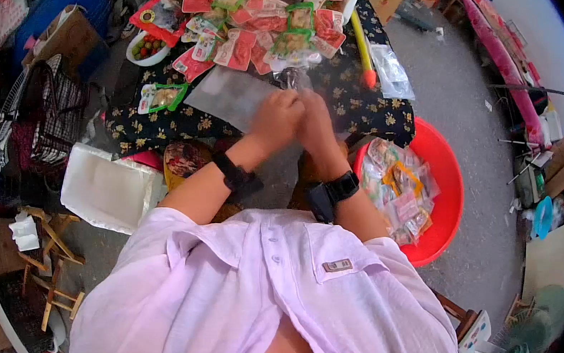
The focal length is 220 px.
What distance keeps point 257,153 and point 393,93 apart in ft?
1.28

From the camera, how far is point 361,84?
0.50 metres

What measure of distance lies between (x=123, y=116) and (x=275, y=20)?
472 mm

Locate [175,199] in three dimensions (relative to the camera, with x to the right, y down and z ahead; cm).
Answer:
(-15.6, 3.4, 29.3)

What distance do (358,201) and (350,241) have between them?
3.67 inches

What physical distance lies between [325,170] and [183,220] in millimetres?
231

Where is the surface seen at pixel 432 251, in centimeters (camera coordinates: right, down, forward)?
(72.1, 34.9, 81.1)

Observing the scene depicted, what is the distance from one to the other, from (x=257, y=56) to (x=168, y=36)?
0.768 ft

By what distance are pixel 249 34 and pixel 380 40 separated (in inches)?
15.97

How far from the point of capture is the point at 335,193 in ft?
1.13

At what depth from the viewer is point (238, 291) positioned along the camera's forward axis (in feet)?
0.59

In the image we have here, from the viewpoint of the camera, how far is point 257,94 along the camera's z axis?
0.46 metres

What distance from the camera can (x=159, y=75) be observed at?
45.5cm

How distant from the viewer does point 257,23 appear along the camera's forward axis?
47.2cm

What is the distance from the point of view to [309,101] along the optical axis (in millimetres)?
338

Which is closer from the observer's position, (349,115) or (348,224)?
(348,224)

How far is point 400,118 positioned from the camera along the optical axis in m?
0.49

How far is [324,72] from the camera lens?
1.623ft

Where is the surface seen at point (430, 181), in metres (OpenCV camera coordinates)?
(0.784, 0.025, 0.961)
